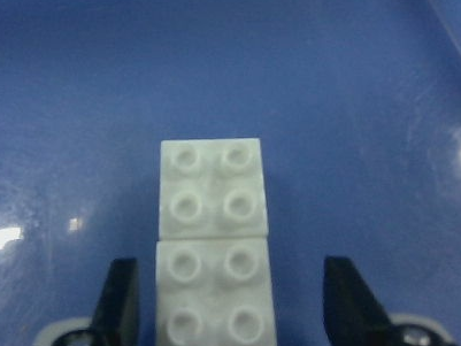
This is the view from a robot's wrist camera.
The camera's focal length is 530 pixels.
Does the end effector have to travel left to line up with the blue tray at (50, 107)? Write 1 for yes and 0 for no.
1
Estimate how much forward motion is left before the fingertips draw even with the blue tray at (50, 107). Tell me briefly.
That'd be 4.3 cm.
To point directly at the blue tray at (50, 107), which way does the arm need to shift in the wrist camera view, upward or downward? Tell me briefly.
Should be up.
